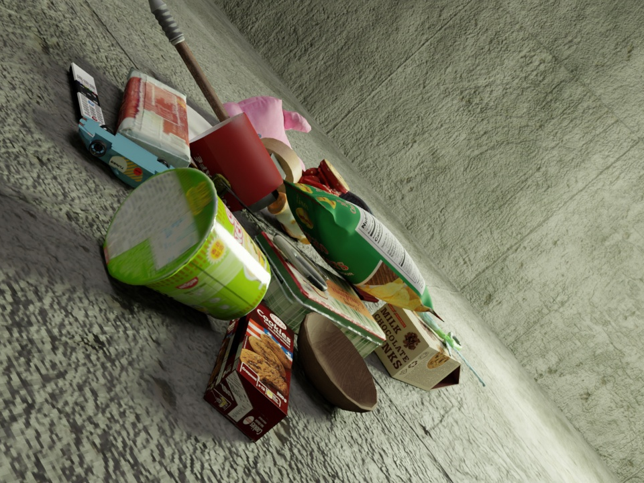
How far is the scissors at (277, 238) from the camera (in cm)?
68.5
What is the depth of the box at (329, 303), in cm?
74.1
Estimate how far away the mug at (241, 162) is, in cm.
77.5
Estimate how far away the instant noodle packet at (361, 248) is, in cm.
85.0
